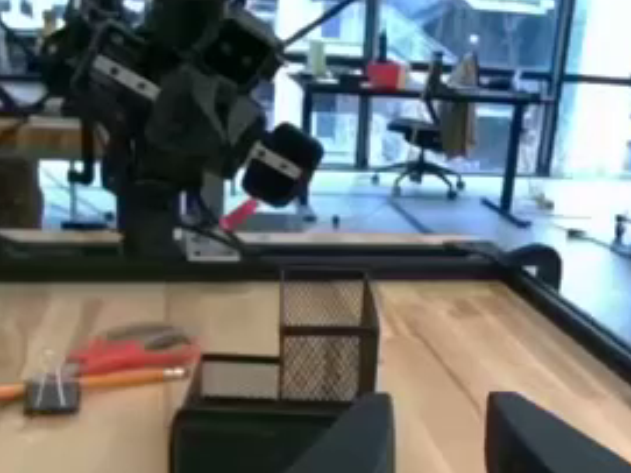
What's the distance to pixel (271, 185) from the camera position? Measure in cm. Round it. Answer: 62
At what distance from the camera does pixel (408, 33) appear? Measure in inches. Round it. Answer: 175
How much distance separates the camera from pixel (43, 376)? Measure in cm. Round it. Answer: 52
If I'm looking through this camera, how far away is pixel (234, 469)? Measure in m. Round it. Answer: 0.41
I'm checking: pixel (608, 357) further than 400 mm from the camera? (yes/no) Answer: yes
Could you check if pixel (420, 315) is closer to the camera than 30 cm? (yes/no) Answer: no
